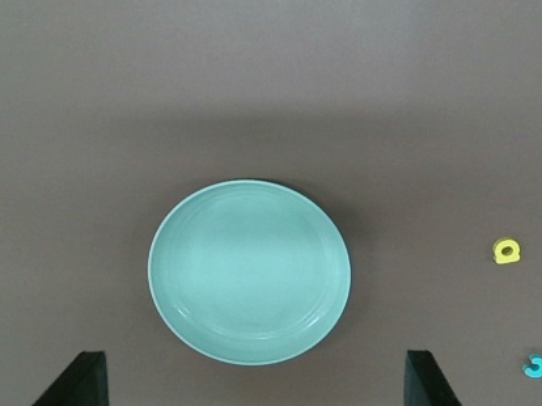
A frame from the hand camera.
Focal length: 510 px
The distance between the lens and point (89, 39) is 46.2 cm.
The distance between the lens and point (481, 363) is 54.7 cm.
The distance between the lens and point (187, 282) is 52.5 cm.
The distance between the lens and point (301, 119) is 47.6 cm.
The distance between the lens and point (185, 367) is 56.6 cm.
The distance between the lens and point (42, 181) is 50.8 cm.
